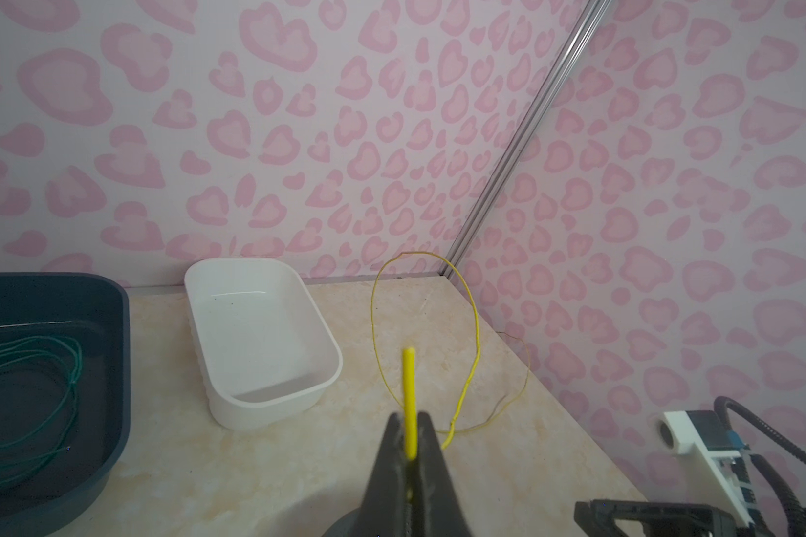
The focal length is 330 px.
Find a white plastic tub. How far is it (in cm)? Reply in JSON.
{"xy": [275, 408], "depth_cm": 37.3}
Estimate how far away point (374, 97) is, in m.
0.561
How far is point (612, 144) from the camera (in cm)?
71.4
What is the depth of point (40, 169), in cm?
36.7
